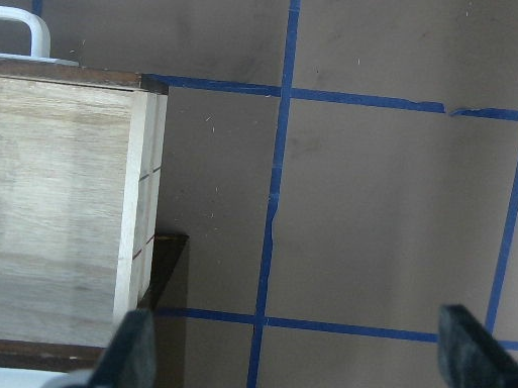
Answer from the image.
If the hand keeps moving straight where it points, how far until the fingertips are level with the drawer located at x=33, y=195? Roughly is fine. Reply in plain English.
The remaining forward travel before the fingers are even with the drawer located at x=33, y=195 is 185 mm.

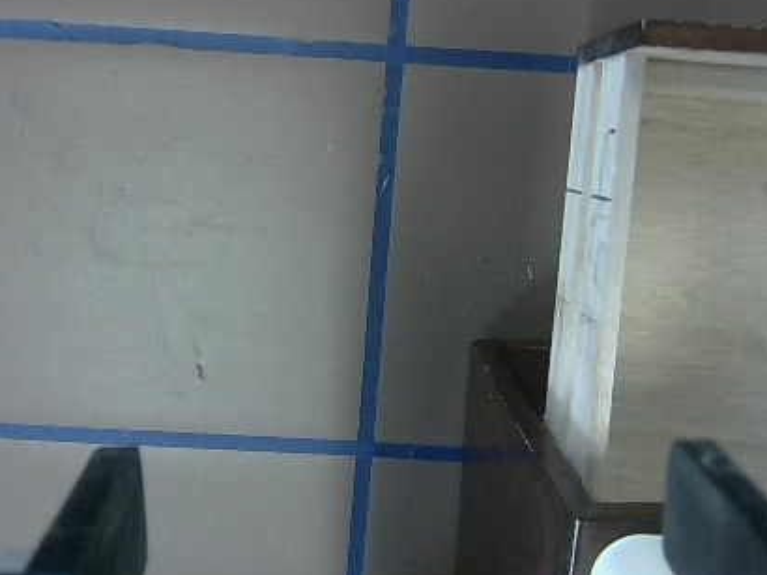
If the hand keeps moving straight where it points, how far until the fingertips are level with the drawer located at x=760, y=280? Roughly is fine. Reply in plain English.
The remaining forward travel before the fingers are even with the drawer located at x=760, y=280 is 234 mm.

